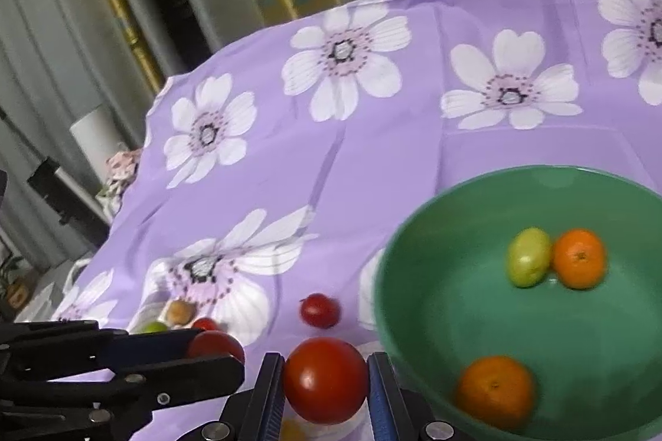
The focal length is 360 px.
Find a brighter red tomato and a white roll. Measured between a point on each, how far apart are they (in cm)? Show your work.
Brighter red tomato: at (326, 374), depth ≈ 10.6 cm
White roll: at (96, 134), depth ≈ 105.9 cm
Gap across the image ≈ 97.6 cm
Depth gap = 105.9 − 10.6 = 95.3 cm
Distance = √(gap across the image² + depth gap²) = √(97.6² + 95.3²) = 136.4 cm
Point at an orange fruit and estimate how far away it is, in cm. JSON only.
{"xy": [496, 387], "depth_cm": 16.1}
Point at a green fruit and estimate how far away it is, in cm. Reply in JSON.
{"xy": [529, 251], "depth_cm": 23.3}
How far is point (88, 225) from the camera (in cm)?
133.2
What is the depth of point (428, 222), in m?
0.24
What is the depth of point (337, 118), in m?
0.60
